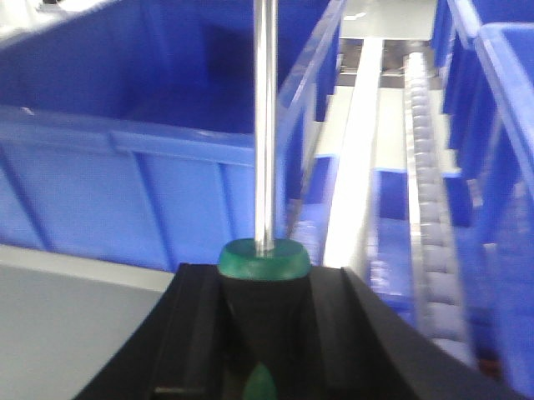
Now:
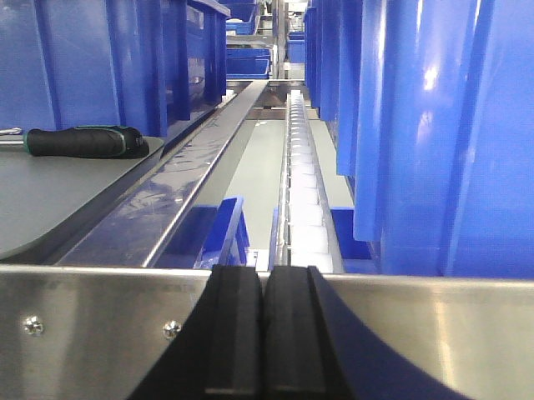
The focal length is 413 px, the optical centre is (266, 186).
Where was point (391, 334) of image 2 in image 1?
out of view
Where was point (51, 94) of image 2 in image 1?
[168, 248]
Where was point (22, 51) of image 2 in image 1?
[137, 209]
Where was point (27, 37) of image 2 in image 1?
[141, 200]
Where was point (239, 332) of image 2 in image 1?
on the gripper
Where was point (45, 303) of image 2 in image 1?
out of view
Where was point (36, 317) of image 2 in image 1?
out of view
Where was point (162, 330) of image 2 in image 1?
out of view
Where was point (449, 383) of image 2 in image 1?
out of view
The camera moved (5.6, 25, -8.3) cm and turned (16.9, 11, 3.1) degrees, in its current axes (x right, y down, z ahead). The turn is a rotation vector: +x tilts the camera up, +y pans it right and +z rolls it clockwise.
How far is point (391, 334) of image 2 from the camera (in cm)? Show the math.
Same point in image 1: out of view, so can't triangulate
Depth by eye ≈ 15.4 cm
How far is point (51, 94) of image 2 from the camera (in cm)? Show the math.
Same point in image 1: (168, 248)
Lens distortion: small
With the camera's turn undone = (168, 248) rotated by (-16.9, -11, -3.1) degrees = (71, 401)
Disparity in y = 401 − 94 = 307 px
Pixels from centre = 401 − 186 = 215 px
Depth = (focal length × move down − pixels from centre × move ahead) / disparity = (413 × 25 − 215 × (-8.3)) / 307 = (10325 − (-1784.5)) / 307 = 12109.5 / 307 = 39.4 cm
